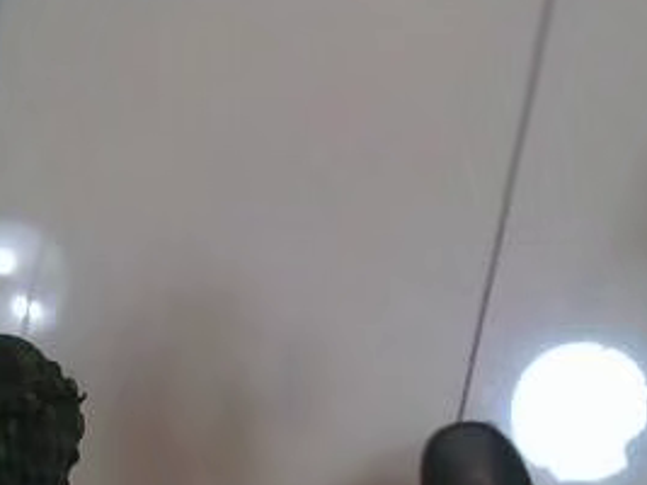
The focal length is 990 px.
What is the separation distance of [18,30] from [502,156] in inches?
13.63

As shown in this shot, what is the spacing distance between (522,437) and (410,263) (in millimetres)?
131

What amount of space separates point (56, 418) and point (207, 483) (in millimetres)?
552

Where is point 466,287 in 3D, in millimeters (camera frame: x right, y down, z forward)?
(91, 30, 625)

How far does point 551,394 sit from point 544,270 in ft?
0.255

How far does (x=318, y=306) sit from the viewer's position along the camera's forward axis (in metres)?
0.636

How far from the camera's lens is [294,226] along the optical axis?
25.37 inches

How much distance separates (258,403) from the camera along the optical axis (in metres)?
0.632

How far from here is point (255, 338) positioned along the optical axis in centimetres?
63.8

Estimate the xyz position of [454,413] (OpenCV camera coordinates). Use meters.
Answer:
(0.082, 0.109, 0.614)

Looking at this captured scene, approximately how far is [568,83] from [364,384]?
0.755 ft

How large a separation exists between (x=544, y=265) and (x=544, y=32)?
14.9 centimetres

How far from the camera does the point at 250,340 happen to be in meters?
0.638

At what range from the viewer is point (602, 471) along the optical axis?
60.1cm

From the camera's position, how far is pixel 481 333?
0.620 meters

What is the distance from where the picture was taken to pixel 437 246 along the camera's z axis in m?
0.631

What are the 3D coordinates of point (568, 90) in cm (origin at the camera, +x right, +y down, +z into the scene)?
(15.4, -9.4, 63.2)

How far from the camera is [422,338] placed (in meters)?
0.625
